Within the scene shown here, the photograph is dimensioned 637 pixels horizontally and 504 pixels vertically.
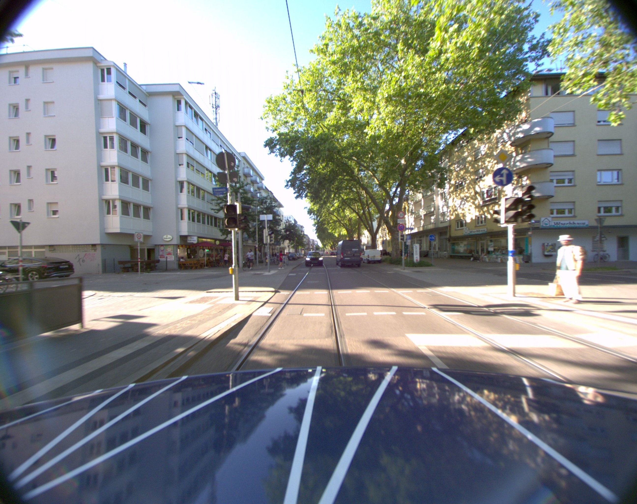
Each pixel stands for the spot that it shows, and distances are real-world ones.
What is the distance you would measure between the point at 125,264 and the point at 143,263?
6.10ft

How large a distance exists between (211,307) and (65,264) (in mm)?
16016

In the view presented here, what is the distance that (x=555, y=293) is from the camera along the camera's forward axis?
6112mm

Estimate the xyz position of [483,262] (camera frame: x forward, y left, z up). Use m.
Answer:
(23.01, -16.84, -0.84)

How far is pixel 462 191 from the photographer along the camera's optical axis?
29810 millimetres

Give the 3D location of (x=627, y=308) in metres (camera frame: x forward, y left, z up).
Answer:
(5.71, -7.86, -1.37)

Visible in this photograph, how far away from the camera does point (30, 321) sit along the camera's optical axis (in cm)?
347

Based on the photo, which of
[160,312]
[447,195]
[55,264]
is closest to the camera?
[160,312]

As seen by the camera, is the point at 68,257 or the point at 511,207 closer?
the point at 511,207

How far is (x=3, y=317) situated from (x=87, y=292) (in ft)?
32.5

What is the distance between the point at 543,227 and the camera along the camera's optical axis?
19.4m

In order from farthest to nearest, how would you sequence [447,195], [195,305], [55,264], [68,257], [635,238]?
[447,195] → [635,238] → [68,257] → [55,264] → [195,305]

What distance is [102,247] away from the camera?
18.2m

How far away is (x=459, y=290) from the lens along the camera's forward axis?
9.01 m

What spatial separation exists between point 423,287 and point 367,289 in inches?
95.8

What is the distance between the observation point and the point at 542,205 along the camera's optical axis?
793 inches

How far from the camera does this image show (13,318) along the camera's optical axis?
3.28m

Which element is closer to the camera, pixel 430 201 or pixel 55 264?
pixel 55 264

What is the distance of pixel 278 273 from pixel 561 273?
15.6m

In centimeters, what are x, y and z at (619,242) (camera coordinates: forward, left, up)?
(2015, -2698, 110)

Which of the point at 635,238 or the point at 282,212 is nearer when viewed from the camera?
the point at 635,238

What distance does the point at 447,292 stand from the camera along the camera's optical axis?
853 cm

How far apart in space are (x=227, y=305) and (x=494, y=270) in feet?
60.0
